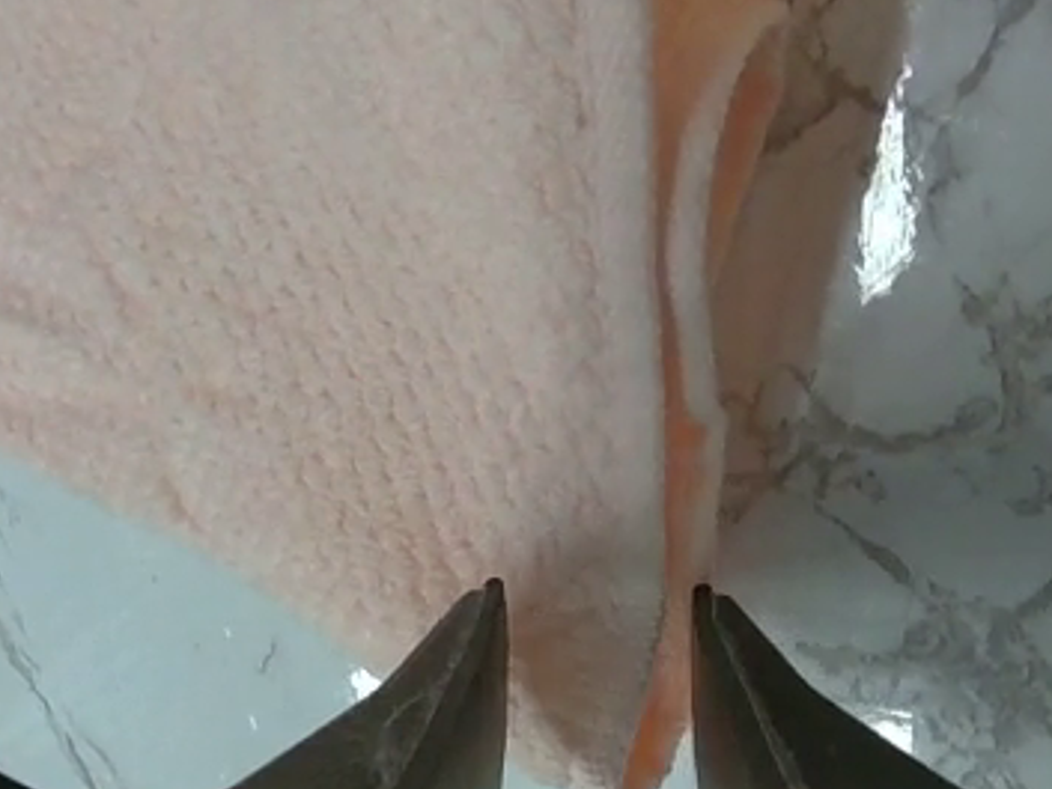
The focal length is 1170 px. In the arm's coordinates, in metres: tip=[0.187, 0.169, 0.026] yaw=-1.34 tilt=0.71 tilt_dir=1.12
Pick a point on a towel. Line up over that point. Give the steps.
Towel: pixel (248, 123)
Going straight down, the gripper lands at: (618, 600)
Offset right in the picture ≈ -0.063 m
Offset up in the picture ≈ 0.055 m
Picture right, in the arm's axes = (cos(yaw), sin(yaw)) = (cos(-1.34), sin(-1.34)) = (0.229, -0.973)
Picture up, in the arm's axes = (-sin(yaw), cos(yaw)) = (0.973, 0.229)
Move = offset right × picture right + offset up × picture up = -0.063 × (0.229, -0.973) + 0.055 × (0.973, 0.229) = (0.039, 0.074) m
Goal = tip + move = (0.187, 0.169) + (0.039, 0.074) = (0.226, 0.243) m
Length of the move = √(0.039² + 0.074²) = 0.084 m
Lined up before the move (within 0.02 m)? 0.084 ≥ 0.02, so no
